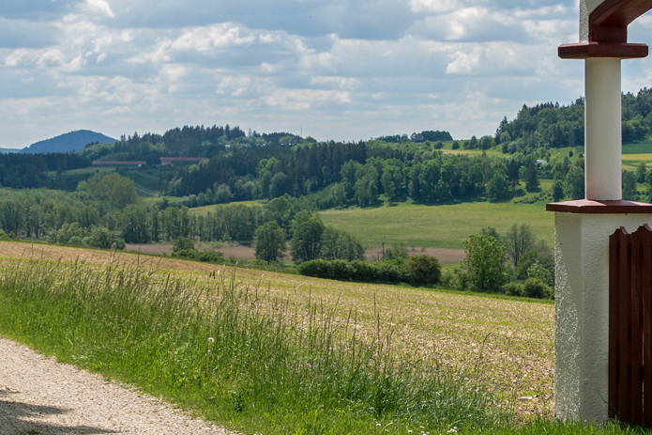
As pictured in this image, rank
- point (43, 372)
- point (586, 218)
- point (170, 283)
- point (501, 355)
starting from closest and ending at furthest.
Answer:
point (586, 218) → point (43, 372) → point (170, 283) → point (501, 355)

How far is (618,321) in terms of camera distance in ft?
31.0

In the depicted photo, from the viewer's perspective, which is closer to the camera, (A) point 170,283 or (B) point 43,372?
(B) point 43,372

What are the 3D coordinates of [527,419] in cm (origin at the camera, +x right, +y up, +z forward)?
(207, -207, 1063)

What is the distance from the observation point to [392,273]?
58.1 metres

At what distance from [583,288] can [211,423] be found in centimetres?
368

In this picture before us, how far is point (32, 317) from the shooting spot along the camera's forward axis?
16.7m

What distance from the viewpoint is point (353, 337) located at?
40.4 ft

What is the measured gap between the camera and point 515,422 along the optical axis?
10.3 metres

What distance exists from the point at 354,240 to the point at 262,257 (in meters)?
7.44

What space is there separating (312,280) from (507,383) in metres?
34.3

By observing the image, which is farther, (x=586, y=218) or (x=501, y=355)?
(x=501, y=355)

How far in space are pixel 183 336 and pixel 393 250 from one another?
5161 cm

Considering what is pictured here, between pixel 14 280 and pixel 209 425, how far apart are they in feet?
36.8

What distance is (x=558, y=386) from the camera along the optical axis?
10076mm

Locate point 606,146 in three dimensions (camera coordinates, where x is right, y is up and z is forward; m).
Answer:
(2.66, 0.67, 9.82)

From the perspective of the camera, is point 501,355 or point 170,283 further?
point 501,355

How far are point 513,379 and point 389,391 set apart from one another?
5.46 metres

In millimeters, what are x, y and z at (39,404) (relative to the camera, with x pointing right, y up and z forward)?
(-2872, -1880, 10648)

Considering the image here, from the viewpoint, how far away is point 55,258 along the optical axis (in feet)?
82.4

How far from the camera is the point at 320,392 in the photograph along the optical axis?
10.4m

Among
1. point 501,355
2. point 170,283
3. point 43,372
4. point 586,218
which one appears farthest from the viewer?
point 501,355

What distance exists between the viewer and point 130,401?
10.9 m
